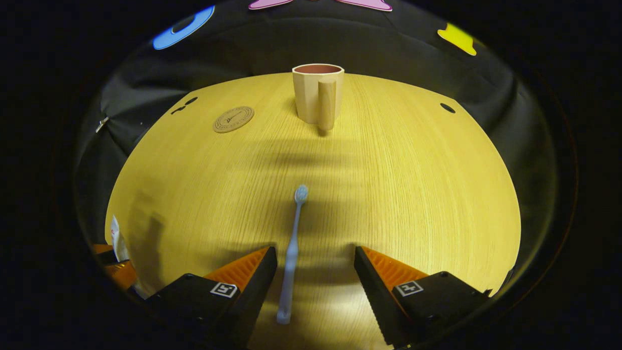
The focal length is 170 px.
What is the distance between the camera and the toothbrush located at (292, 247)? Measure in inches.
5.7in.
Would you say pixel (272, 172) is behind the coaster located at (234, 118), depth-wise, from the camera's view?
No.
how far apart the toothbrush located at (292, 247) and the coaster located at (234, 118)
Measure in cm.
28.7cm.
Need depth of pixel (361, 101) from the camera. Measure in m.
0.300m.
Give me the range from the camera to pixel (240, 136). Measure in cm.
25.2cm.
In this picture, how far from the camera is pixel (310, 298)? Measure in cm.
11.4cm.
